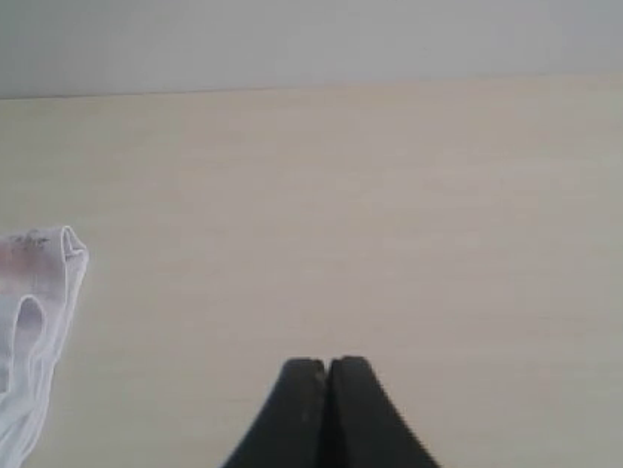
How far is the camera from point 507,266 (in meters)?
0.45

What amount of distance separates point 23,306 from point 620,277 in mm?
336

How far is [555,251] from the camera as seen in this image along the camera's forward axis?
0.46 metres

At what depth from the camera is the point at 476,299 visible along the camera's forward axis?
1.385 ft

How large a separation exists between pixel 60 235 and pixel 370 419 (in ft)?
1.20

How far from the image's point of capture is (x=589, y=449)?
13.23 inches

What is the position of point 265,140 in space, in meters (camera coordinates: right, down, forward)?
(-0.038, -0.076, 0.595)

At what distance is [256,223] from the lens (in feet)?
1.62

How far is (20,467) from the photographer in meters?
0.34

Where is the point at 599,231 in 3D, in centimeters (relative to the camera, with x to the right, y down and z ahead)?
(18.6, -0.2, 47.3)

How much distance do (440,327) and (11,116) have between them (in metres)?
0.44

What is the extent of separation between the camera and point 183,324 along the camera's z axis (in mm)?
412

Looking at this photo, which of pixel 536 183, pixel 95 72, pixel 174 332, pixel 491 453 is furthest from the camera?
pixel 95 72

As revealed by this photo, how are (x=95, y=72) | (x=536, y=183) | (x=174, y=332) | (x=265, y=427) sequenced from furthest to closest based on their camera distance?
(x=95, y=72), (x=536, y=183), (x=174, y=332), (x=265, y=427)

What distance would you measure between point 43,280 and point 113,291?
0.04m

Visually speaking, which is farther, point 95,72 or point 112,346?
point 95,72

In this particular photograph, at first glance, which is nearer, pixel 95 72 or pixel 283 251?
pixel 283 251

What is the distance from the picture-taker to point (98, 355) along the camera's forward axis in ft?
1.29

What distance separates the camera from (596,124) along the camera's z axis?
595mm

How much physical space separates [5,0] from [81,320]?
34.1cm

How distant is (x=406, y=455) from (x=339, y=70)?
60.9cm

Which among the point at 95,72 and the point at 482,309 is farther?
the point at 95,72

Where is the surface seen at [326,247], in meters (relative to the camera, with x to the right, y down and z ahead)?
(0.010, 0.009, 0.469)
